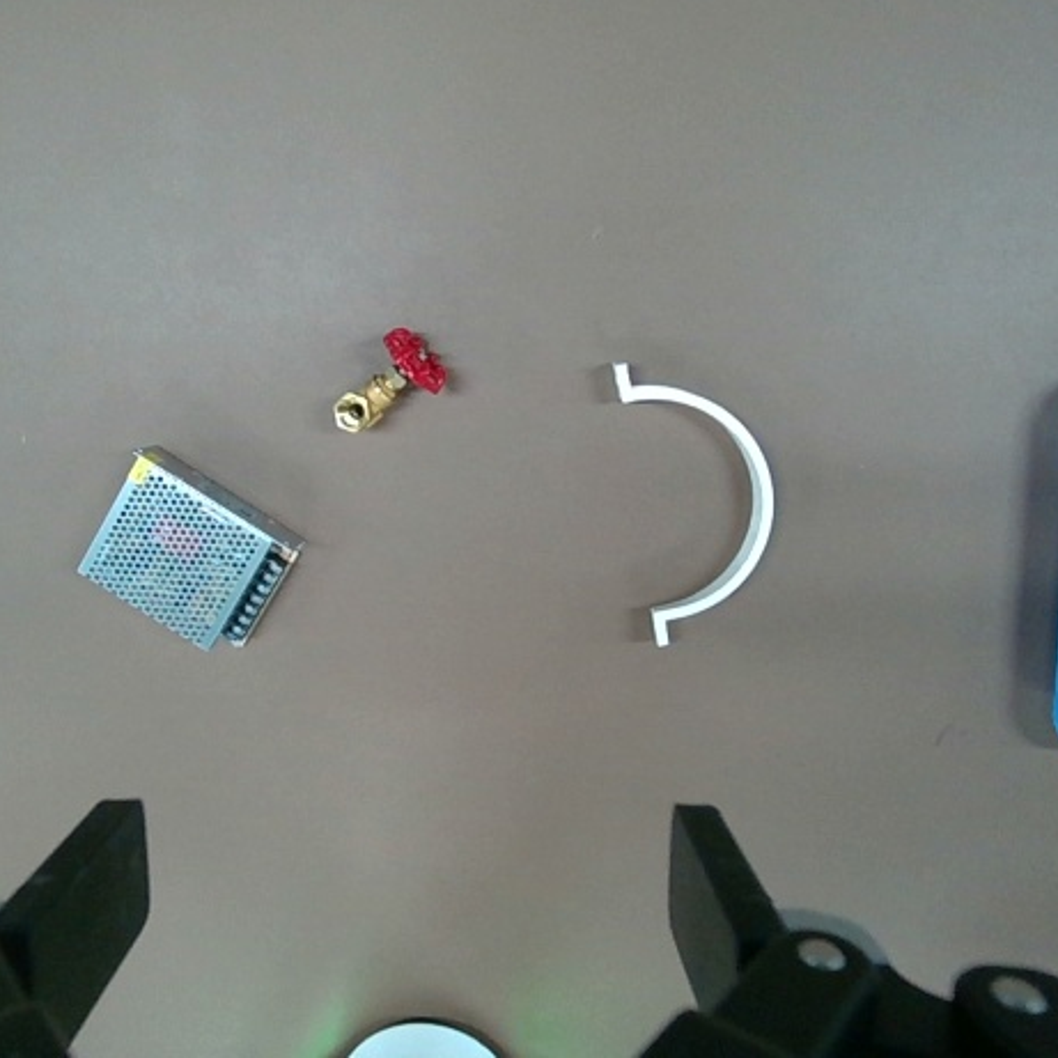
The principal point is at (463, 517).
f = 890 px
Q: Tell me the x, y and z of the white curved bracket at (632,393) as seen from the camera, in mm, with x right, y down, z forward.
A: (113, -83, 597)
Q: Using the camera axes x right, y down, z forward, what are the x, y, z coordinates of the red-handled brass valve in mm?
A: (-30, -97, 583)
